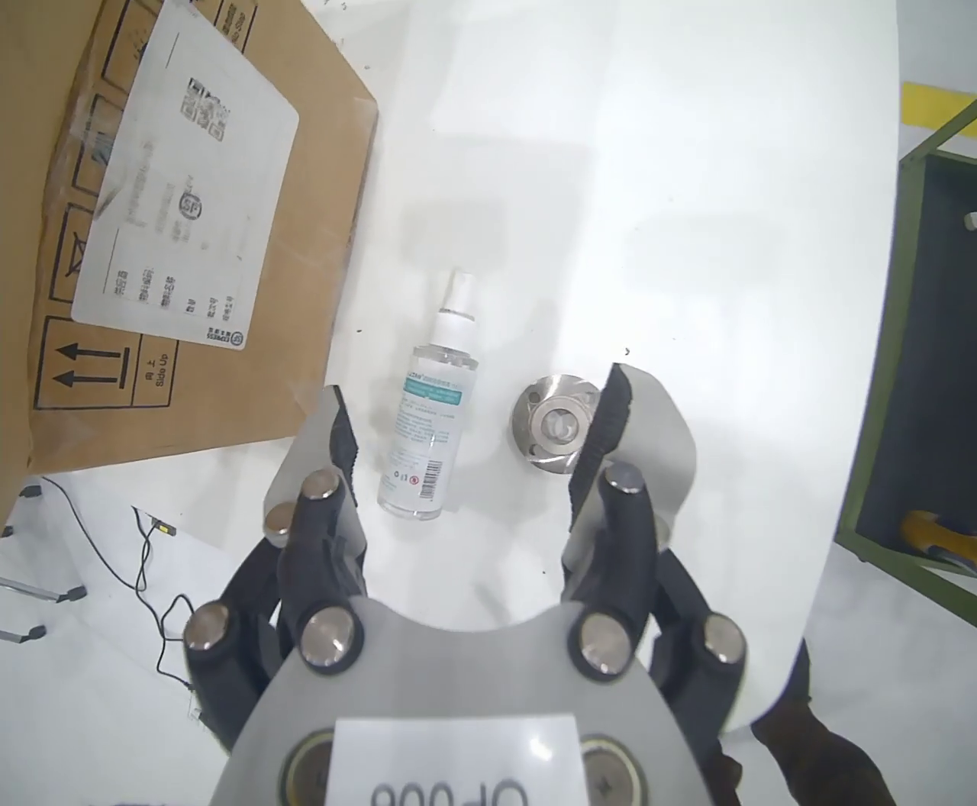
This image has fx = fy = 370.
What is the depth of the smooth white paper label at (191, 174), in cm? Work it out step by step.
Physical size ≈ 7.2 cm
Endpoints: (110, 155), (278, 195)
Size in the image = √((278 - 110)² + (195 - 155)²) = 173 px
Depth = focal length · physical size / size in the image = 370 · 7.2 / 173 = 15.4 cm
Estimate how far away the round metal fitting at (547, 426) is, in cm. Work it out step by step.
Physical size ≈ 5.3 cm
Endpoints: (533, 464), (567, 375)
Size in the image = √((567 - 533)² + (464 - 375)²) = 95 px
Depth = focal length · physical size / size in the image = 370 · 5.3 / 95 = 20.6 cm
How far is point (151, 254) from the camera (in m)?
0.139
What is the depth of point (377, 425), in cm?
24.7
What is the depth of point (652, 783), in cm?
4.7
